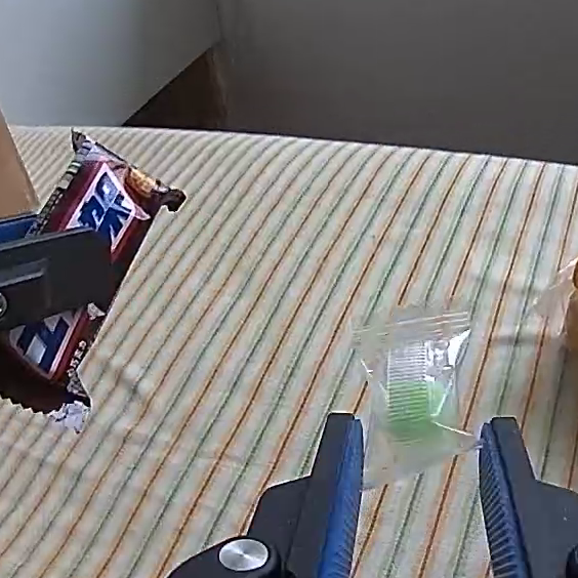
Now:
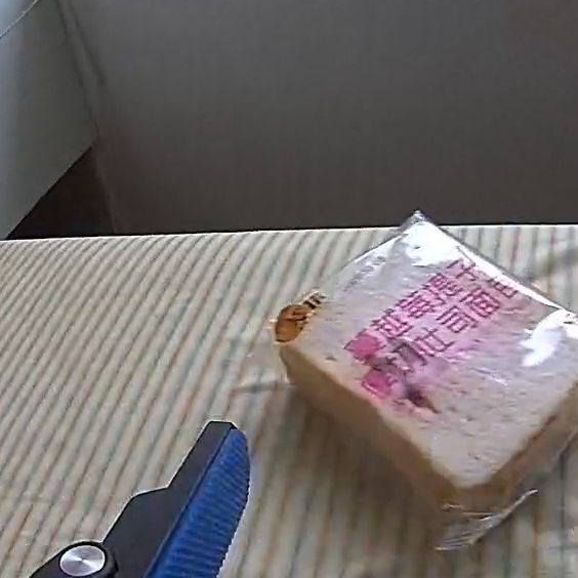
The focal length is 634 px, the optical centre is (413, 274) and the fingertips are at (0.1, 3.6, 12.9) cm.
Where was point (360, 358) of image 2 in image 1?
out of view
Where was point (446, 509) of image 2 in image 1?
out of view
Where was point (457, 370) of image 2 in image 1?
out of view
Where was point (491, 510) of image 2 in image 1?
out of view
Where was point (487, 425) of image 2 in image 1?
out of view
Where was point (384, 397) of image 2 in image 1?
out of view
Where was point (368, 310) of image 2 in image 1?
out of view
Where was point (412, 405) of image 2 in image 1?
out of view
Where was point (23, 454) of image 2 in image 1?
[197, 395]
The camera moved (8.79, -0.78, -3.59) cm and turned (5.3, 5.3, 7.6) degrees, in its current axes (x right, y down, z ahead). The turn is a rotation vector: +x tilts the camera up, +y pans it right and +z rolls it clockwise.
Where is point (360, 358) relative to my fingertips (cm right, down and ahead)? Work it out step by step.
In image 1: out of view, so can't triangulate
Estimated depth ≈ 21.9 cm
Right of the camera = (x − centre x) × depth ÷ focal length = (360 − 413) × 21.9 ÷ 634 = -1.8 cm
Down from the camera = (y − centre y) × depth ÷ focal length = (358 − 274) × 21.9 ÷ 634 = 2.9 cm
Offset = (right, down, depth) − fingertips = (-1.8, 2.9, 21.9) − (0.1, 3.6, 12.9) = (-1.9, -0.7, 9.0) cm
Between the fingers? no
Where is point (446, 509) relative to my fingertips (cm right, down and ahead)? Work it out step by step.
In image 1: out of view, so can't triangulate
Estimated depth ≈ 19.4 cm
Right of the camera ≈ 1.1 cm
Down from the camera ≈ 7.6 cm
Offset = (right, down, depth) − fingertips = (1.1, 7.6, 19.4) − (0.1, 3.6, 12.9) = (1.0, 4.0, 6.5) cm
Between the fingers? no
